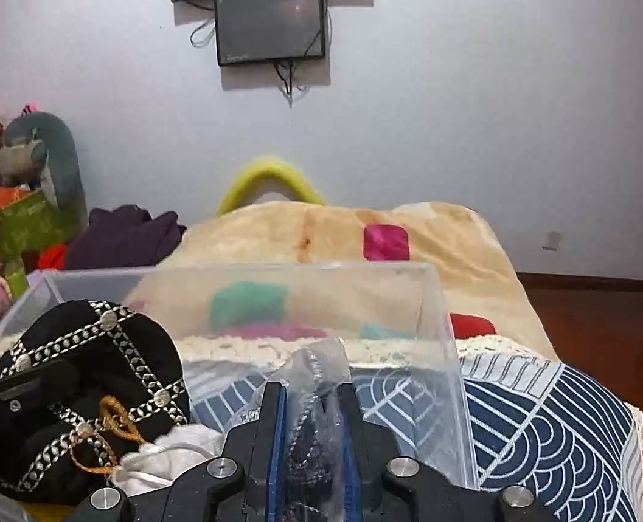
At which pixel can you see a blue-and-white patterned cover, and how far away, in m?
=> column 545, row 437, 0.15 m
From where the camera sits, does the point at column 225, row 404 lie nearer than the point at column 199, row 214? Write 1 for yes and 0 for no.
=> 1
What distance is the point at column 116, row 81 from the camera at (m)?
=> around 1.31 m
